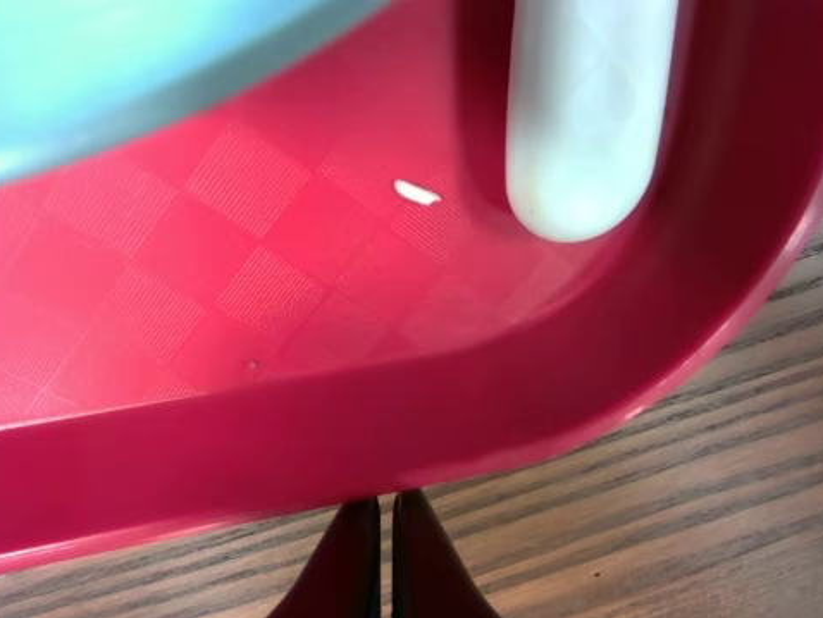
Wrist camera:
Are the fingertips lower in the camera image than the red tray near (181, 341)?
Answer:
Yes.
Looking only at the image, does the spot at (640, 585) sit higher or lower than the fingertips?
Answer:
In the image, the spot at (640, 585) appears lower than the fingertips.
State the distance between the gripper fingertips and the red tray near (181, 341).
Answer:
Around 4 cm to the red tray.
